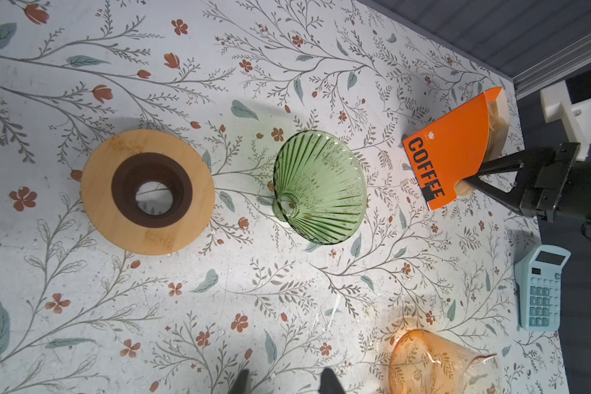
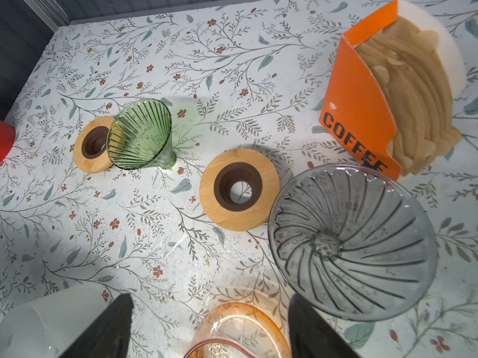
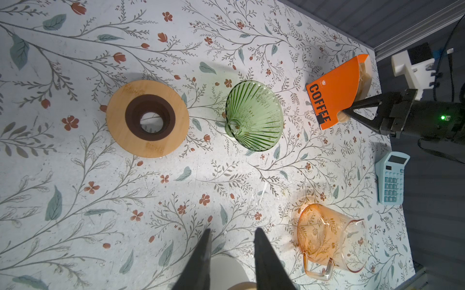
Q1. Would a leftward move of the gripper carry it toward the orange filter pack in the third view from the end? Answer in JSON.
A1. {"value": false}

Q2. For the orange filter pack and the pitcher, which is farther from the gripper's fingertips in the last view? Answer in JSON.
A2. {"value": "orange filter pack"}

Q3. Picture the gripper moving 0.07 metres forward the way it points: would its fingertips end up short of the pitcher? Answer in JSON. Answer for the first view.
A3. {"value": true}

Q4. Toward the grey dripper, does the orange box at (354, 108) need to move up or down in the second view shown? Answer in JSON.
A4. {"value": "down"}

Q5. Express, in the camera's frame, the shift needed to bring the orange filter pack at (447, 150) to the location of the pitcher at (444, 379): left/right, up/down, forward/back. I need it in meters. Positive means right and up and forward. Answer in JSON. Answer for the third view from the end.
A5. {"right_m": -0.044, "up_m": -0.259, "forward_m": -0.067}

